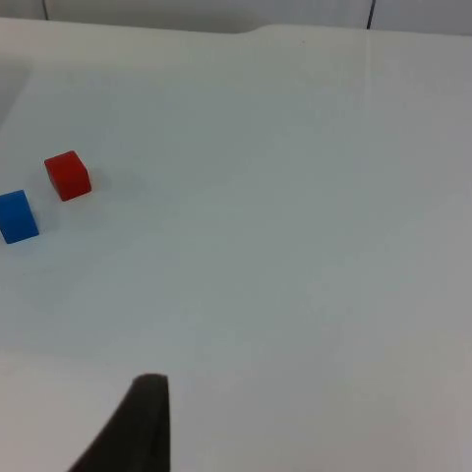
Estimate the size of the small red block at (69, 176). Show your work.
Real span ~ 3.9 cm
Edges: (61, 155), (77, 196)
Apparent span = sqrt((77 - 61)**2 + (196 - 155)**2) = 44 px
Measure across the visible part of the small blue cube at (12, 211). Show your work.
Real span ~ 4.0 cm
Edges: (6, 194), (22, 239)
Apparent span = sqrt((22 - 6)**2 + (239 - 194)**2) = 48 px
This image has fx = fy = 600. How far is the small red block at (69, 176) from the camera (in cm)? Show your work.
Depth = focal length * real span / apparent span = 600 * 3.9 / 44 = 53.2 cm
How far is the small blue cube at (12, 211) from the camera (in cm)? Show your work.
Depth = focal length * real span / apparent span = 600 * 4.0 / 48 = 50.0 cm
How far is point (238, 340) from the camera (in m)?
0.445
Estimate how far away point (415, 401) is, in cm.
41.2
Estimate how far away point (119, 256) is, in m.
0.500
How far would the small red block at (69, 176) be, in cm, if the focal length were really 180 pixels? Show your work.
Depth = focal length * real span / apparent span = 180 * 3.9 / 44 = 16.0 cm
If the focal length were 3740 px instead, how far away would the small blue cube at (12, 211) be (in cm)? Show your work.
Depth = focal length * real span / apparent span = 3740 * 4.0 / 48 = 311.7 cm
